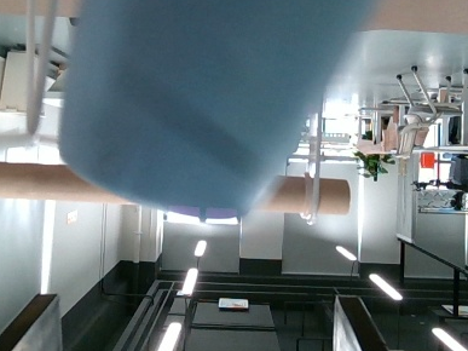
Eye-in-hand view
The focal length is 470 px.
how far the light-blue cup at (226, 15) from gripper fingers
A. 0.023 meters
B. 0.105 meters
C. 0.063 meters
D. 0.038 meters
B
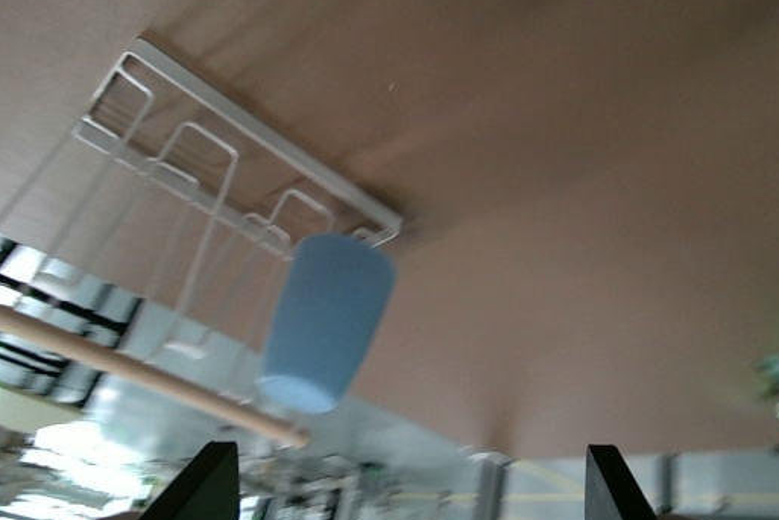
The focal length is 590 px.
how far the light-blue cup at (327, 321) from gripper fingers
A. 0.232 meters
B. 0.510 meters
A
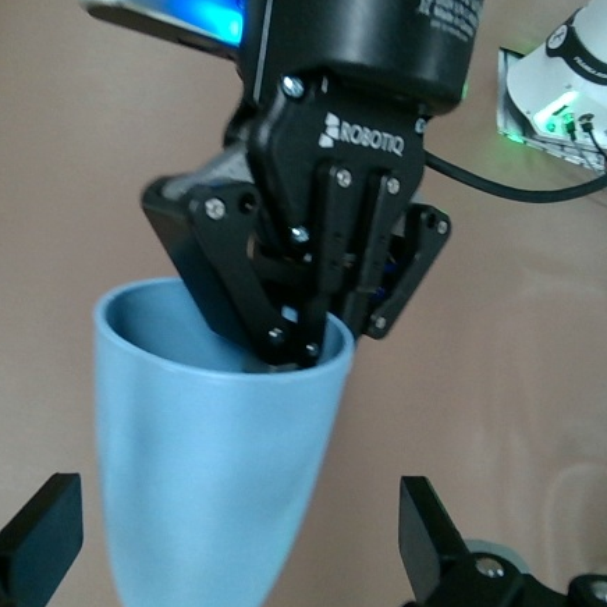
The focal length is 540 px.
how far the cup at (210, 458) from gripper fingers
0.018 meters
